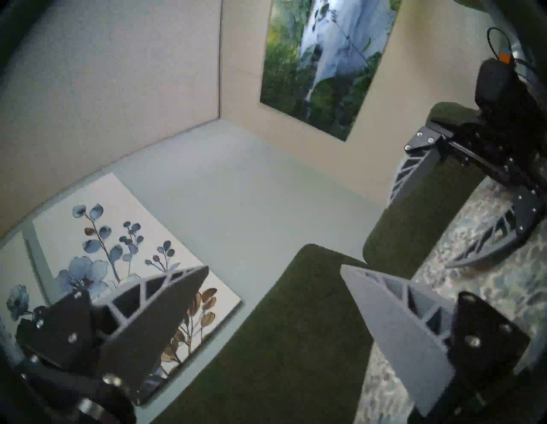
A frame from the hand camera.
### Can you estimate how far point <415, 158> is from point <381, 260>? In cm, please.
My estimate is 41.5 cm.

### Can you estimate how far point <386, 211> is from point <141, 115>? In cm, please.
My estimate is 172.4 cm.

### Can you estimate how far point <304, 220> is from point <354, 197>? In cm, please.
My estimate is 53.7 cm.

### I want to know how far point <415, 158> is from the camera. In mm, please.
Somewhere near 196 mm.

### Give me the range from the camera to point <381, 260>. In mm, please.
Looks like 538 mm.

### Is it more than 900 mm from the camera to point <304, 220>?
Yes

